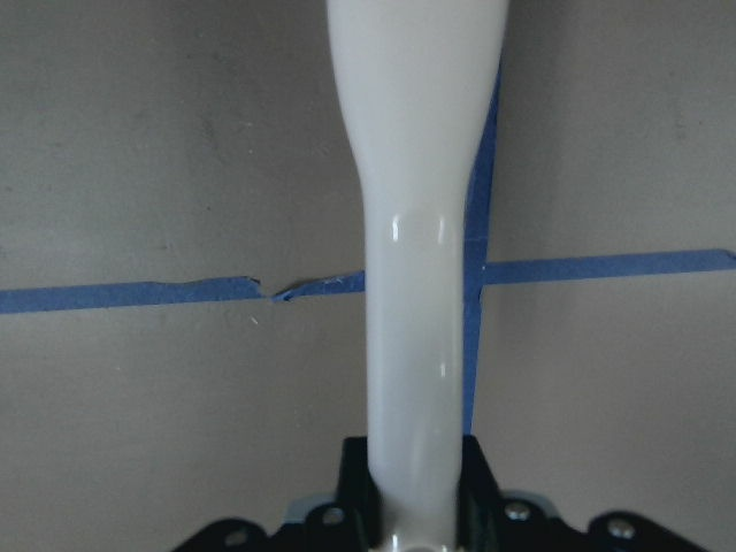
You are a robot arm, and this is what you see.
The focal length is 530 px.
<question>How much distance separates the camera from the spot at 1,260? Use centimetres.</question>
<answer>The estimated depth of the spot at 1,260 from the camera is 19.2 centimetres.</answer>
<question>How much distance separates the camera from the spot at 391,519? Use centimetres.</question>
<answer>The estimated depth of the spot at 391,519 from the camera is 13.5 centimetres.</answer>
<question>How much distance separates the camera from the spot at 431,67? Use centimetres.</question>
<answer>The estimated depth of the spot at 431,67 from the camera is 12.2 centimetres.</answer>
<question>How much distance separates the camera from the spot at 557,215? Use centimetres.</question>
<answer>The estimated depth of the spot at 557,215 from the camera is 20.1 centimetres.</answer>
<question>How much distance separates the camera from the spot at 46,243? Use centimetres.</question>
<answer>The estimated depth of the spot at 46,243 from the camera is 19.0 centimetres.</answer>
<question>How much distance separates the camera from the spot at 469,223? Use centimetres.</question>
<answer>The estimated depth of the spot at 469,223 from the camera is 20.0 centimetres.</answer>
